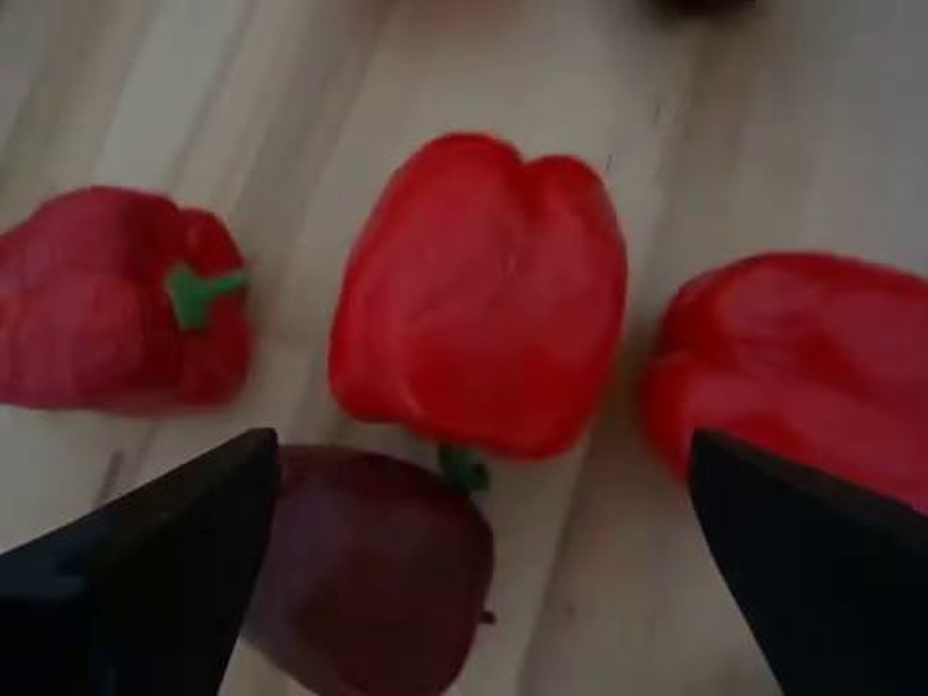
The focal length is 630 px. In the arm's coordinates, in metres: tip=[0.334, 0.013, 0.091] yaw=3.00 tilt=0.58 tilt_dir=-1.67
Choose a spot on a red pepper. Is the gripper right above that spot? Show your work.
Red pepper: at (97, 298)
Where the gripper would land: (476, 482)
Error right in the picture ~ -0.098 m
Error up in the picture ~ 0.044 m
Picture right, in the arm's axes = (cos(yaw), sin(yaw)) = (cos(3.00), sin(3.00)) = (-0.990, 0.141)
Picture up, in the arm's axes = (-sin(yaw), cos(yaw)) = (-0.141, -0.990)
Move = error right * picture right + error up * picture up = -0.098 * (-0.990, 0.141) + 0.044 * (-0.141, -0.990) = (0.091, -0.057) m
Goal = tip + move = (0.334, 0.013) + (0.091, -0.057) = (0.425, -0.044) m
Length of the move = sqrt(0.091**2 + (-0.057)**2) = 0.107 m
Lined up (within 0.02 m)? 0.107 >= 0.02, so no
